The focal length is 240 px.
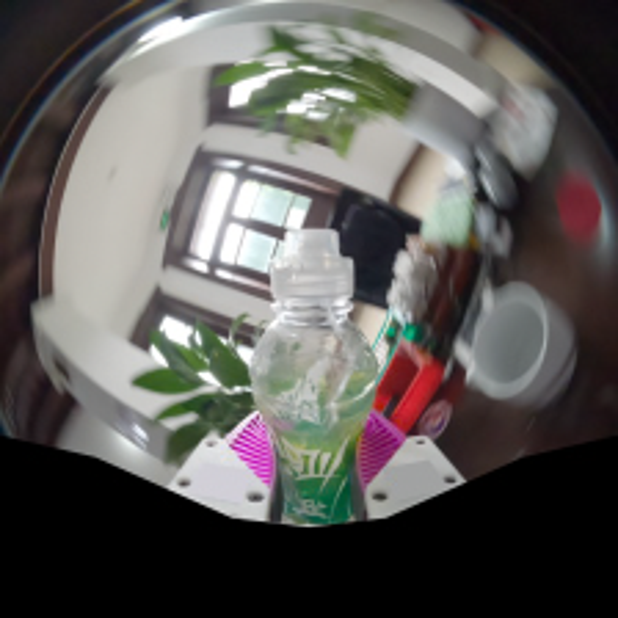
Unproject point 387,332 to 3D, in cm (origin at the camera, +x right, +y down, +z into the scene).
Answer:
(15.2, 4.9, 45.7)

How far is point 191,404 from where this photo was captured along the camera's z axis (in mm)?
475

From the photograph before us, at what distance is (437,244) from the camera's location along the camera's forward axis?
0.364 metres

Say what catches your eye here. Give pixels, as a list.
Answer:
- clear plastic bottle [310, 373]
- white cup [517, 337]
- window [257, 216]

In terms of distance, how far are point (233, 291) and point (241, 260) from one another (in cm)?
51.5

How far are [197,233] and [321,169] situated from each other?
82.80 inches

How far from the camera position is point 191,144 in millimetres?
2613

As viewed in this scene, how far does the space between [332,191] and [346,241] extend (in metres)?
2.591

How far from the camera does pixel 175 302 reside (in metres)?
3.407

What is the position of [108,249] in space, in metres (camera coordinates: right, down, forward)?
(-2.334, -0.671, 1.965)

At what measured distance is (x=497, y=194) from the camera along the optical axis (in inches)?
8.54

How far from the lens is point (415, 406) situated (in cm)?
32.0

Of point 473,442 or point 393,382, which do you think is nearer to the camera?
point 473,442

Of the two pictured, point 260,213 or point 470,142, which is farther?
point 260,213

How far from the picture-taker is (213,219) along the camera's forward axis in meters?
3.330

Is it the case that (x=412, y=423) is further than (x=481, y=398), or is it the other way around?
(x=412, y=423)

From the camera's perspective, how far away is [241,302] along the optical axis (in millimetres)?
3445

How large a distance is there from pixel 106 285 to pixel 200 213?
6.059ft
